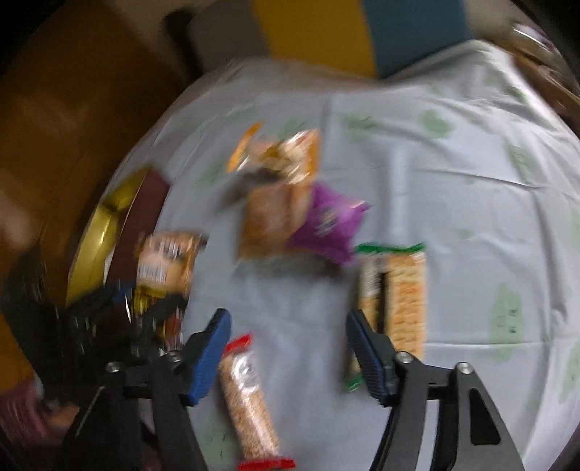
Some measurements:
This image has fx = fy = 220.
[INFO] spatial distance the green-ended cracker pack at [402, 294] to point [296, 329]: 8.3 cm
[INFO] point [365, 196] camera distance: 19.0 cm
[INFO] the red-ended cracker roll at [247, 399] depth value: 14.0 cm
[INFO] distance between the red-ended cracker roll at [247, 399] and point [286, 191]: 17.4 cm
